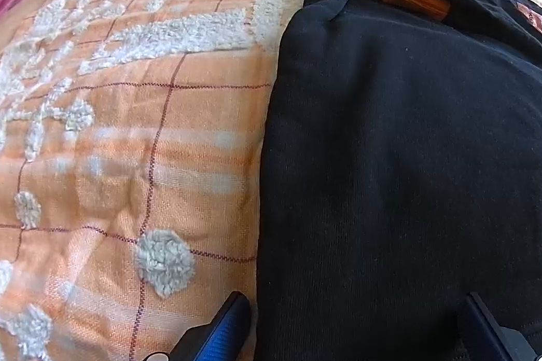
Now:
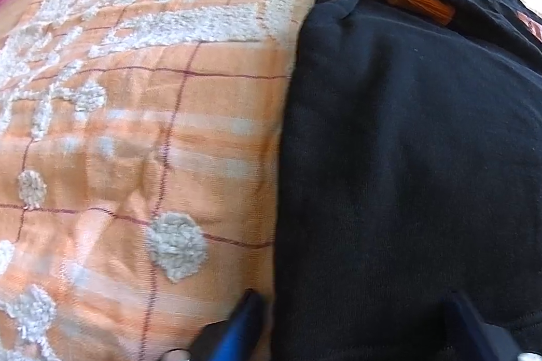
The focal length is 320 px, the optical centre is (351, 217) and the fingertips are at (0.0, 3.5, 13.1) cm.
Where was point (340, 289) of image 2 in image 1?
[325, 306]
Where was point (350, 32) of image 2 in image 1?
[336, 35]
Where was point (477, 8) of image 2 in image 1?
[473, 2]
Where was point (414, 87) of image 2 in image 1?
[405, 90]
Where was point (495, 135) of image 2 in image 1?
[491, 137]
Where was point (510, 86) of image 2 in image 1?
[508, 83]
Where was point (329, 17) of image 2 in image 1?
[315, 21]
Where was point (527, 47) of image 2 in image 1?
[527, 40]
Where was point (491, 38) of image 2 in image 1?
[489, 32]
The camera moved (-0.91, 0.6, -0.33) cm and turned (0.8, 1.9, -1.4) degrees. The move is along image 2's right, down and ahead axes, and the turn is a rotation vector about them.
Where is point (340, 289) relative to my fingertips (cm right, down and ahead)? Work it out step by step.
Same point in image 1: (325, 306)
Lens distortion: small
With the camera's turn undone = (325, 306) rotated by (-0.8, -1.9, 1.4) degrees = (312, 310)
Parallax in x = 312 - 340 = -28 px
Pixels from centre = 312 - 351 = -39 px
Depth = (focal length * move right - pixels from centre * move ahead) / parallax = (320 * (-0.91) - (-39) * (-0.33)) / (-28) = (-291.2 - 12.87) / (-28) = -304.07 / (-28) = 10.9 cm
Right of the camera = (x - centre x) * depth / focal length = (340 - 351) * 10.9 / 320 = -0.4 cm
Down from the camera = (y - centre y) * depth / focal length = (289 - 217) * 10.9 / 320 = 2.5 cm
From the fingertips = (right, down, depth) - fingertips = (-0.4, 2.5, 10.9) - (0.0, 3.5, 13.1) = (-0.4, -1.0, -2.2) cm
Between the fingers? maybe
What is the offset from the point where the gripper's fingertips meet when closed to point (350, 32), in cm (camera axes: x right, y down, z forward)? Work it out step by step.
Same point in image 1: (336, 35)
Lens distortion: significant, but it mostly cancels in the depth
With the camera's turn undone = (336, 35) rotated by (-0.8, -1.9, 1.4) degrees = (330, 40)
Parallax in x = 330 - 350 = -20 px
Pixels from centre = 330 - 351 = -21 px
Depth = (focal length * move right - pixels from centre * move ahead) / parallax = (320 * (-0.91) - (-21) * (-0.33)) / (-20) = (-291.2 - 6.93) / (-20) = -298.13 / (-20) = 14.9 cm
Right of the camera: about -0.1 cm
Down from the camera: about -9.7 cm
From the fingertips = (right, down, depth) - fingertips = (-0.1, -9.7, 14.9) - (0.0, 3.5, 13.1) = (-0.1, -13.2, 1.8) cm
Between the fingers? no
